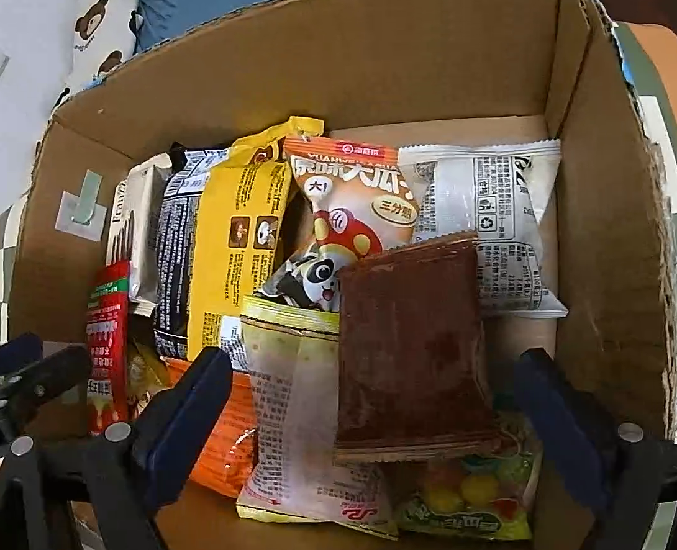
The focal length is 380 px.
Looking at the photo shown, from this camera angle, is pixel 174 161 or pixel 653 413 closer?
pixel 653 413

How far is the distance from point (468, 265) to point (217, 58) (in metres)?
0.166

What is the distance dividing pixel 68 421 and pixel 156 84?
0.271 m

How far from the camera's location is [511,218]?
157 mm

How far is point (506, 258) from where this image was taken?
0.157 metres

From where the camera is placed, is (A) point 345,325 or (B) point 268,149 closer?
(A) point 345,325

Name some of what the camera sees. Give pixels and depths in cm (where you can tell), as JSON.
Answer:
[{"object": "white pack", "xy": [494, 222], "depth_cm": 16.0}, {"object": "dark brown pack", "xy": [413, 346], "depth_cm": 15.4}, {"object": "box", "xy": [313, 60], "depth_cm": 17.4}, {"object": "clear yellow-edged pack", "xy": [295, 421]}, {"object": "orange seed pack", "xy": [350, 197], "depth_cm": 19.7}]

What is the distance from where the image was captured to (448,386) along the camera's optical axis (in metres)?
0.146

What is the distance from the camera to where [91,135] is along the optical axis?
25.4cm

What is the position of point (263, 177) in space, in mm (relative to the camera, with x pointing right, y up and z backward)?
(-45, 56, -217)

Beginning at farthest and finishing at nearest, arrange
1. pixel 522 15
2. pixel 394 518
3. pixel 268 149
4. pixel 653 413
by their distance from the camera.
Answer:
pixel 268 149
pixel 394 518
pixel 522 15
pixel 653 413

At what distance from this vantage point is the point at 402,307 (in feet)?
0.527

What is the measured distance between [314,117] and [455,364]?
0.170m

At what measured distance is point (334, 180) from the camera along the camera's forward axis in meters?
0.197

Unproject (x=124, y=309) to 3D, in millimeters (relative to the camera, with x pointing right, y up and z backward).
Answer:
(-156, -28, -248)

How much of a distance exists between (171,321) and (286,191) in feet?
0.374

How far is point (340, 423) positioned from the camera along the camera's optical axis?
0.161m

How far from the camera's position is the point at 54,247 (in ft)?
0.808
